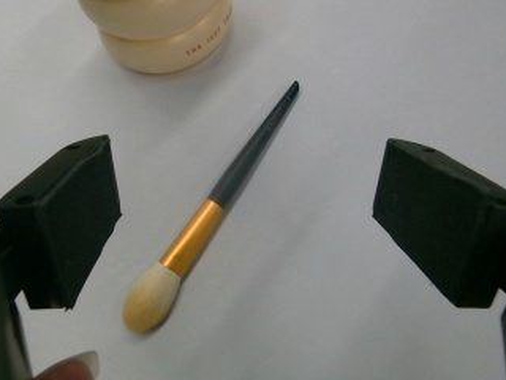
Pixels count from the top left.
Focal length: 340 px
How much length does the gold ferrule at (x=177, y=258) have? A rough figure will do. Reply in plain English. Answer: Somewhere around 0.04 m.
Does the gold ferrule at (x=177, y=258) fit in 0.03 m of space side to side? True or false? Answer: true
